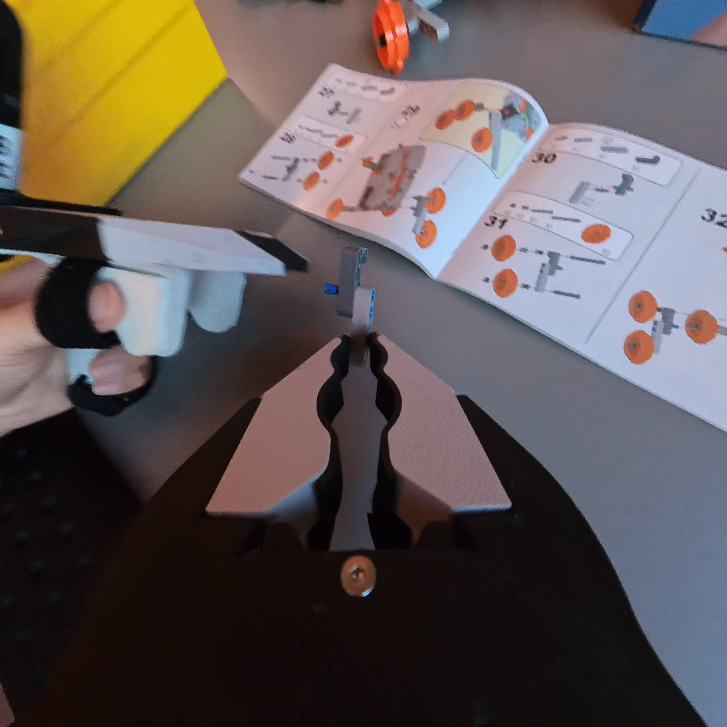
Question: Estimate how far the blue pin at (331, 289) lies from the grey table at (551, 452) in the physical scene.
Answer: Roughly 13cm.

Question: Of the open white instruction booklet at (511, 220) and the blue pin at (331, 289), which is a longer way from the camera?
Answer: The open white instruction booklet.

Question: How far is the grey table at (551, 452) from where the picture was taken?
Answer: Roughly 14cm.

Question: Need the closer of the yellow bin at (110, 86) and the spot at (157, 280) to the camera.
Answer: The spot at (157, 280).

